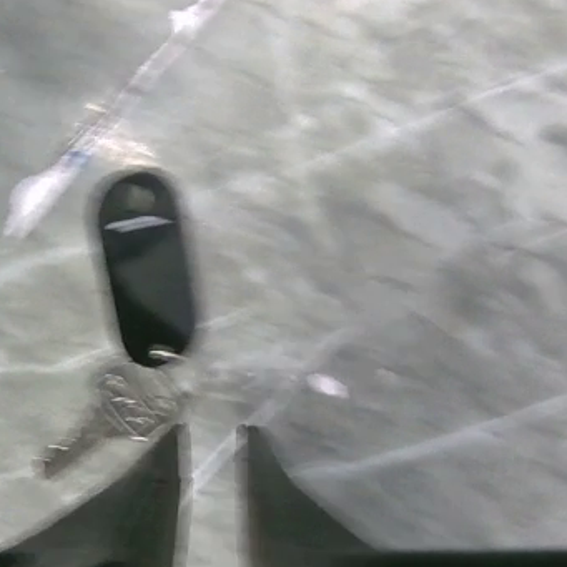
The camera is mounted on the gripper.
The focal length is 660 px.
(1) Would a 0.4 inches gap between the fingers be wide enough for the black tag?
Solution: Nope.
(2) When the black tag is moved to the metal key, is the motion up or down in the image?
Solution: Down.
